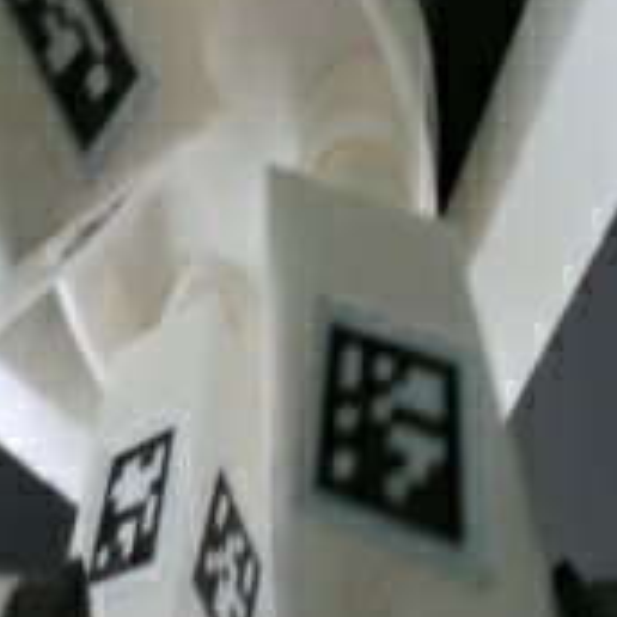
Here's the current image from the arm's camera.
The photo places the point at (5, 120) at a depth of 7.4 centimeters.
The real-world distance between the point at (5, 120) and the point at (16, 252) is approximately 1.1 centimeters.
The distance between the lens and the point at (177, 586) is 11.0 centimeters.
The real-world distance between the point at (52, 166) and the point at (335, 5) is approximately 7.5 centimeters.
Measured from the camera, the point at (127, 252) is 16.8 centimeters away.
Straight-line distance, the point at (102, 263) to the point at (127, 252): 0.8 centimeters.
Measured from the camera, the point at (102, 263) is 16.4 centimeters away.
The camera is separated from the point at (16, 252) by 7.1 centimeters.
